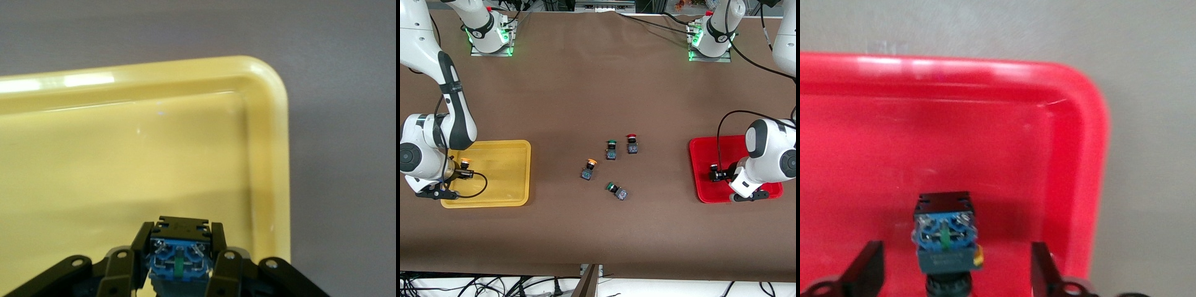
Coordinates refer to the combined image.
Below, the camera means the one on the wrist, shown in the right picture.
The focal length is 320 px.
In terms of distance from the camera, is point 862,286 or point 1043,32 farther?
point 1043,32

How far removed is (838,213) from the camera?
0.189m

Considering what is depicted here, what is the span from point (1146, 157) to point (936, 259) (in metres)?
0.148

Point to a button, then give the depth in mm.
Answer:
(946, 239), 175 mm

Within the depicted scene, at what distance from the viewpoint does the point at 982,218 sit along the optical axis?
205 mm

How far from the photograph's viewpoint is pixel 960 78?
0.151m

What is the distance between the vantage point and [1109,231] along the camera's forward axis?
22.5cm

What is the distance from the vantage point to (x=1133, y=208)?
223 millimetres

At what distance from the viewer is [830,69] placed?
0.142 m

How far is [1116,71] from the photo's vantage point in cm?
19.3

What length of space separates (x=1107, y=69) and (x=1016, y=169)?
0.270 feet

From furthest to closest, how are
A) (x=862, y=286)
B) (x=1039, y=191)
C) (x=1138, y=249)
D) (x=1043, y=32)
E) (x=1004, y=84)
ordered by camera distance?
1. (x=1138, y=249)
2. (x=1039, y=191)
3. (x=1043, y=32)
4. (x=1004, y=84)
5. (x=862, y=286)

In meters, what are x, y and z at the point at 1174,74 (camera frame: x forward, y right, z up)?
(0.200, 0.109, 0.046)

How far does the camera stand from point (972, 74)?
15.1 centimetres

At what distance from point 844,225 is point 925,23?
13.2 cm

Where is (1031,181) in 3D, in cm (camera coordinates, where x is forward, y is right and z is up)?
(20.3, 2.1, -2.1)

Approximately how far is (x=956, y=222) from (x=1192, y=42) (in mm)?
178

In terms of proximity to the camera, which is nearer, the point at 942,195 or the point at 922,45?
the point at 922,45
